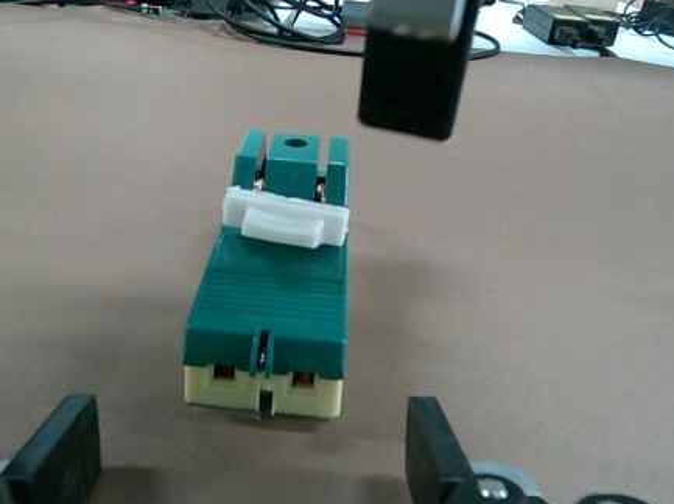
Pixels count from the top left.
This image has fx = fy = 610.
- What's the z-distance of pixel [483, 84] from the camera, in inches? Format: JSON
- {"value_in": 19.5}
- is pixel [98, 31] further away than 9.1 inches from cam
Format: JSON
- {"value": true}
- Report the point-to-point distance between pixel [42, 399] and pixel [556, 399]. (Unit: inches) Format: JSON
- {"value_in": 5.9}
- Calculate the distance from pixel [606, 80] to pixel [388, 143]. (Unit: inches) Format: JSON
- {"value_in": 11.6}
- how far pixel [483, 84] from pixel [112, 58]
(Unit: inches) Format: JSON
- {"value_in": 11.9}
